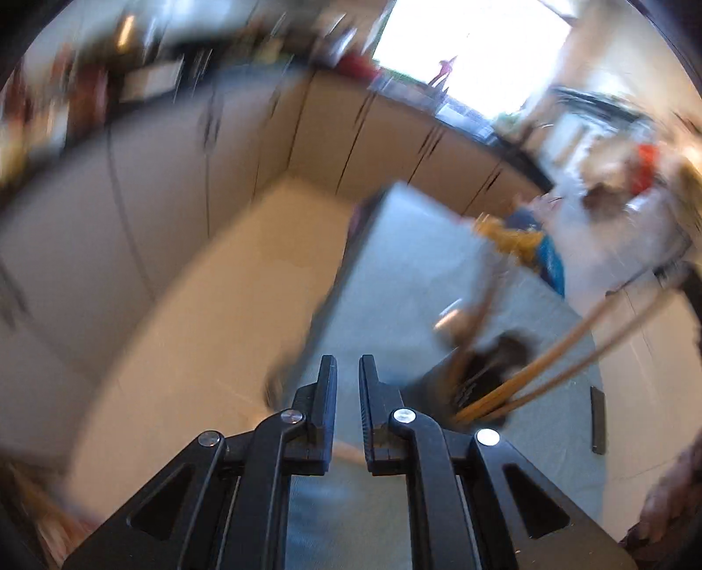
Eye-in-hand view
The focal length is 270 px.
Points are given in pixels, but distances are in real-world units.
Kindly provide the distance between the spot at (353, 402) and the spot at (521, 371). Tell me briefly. Roughly 156mm.
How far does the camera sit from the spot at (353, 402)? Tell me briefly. 245mm.
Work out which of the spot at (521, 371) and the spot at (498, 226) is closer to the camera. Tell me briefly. The spot at (521, 371) is the nearer one.
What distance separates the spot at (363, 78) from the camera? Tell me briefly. Roughly 1062mm.
